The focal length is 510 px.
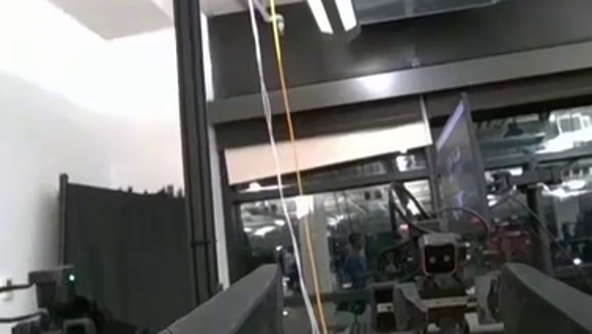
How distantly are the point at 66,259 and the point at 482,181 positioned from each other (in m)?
2.700

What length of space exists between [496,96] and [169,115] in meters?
2.478

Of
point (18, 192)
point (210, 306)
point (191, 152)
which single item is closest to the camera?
point (210, 306)

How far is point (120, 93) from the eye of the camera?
378.7 cm

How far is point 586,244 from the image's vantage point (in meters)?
3.395

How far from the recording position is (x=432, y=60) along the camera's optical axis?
384.9 cm

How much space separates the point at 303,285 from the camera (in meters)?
3.820

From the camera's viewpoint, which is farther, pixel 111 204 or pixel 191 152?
pixel 111 204

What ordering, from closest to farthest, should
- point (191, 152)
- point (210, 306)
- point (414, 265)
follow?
point (210, 306), point (414, 265), point (191, 152)

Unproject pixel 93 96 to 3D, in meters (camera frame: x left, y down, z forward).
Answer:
(1.352, -0.466, 3.627)

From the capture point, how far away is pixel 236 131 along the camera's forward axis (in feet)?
13.829

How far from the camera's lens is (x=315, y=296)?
3786 mm

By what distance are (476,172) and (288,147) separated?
2954 mm

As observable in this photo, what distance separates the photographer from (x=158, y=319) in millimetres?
3325

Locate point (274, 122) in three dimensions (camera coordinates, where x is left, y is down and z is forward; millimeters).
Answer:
(155, -352, 4134)

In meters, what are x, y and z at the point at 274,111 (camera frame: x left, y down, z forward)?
(0.153, -0.434, 4.092)

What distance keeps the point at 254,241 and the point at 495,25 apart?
2481mm

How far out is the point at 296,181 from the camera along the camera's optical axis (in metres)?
4.033

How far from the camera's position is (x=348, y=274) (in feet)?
12.287

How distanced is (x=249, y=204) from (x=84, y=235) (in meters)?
1.264

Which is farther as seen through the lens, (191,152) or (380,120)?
(380,120)

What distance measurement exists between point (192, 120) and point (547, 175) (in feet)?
11.068

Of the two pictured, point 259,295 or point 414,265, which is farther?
point 414,265
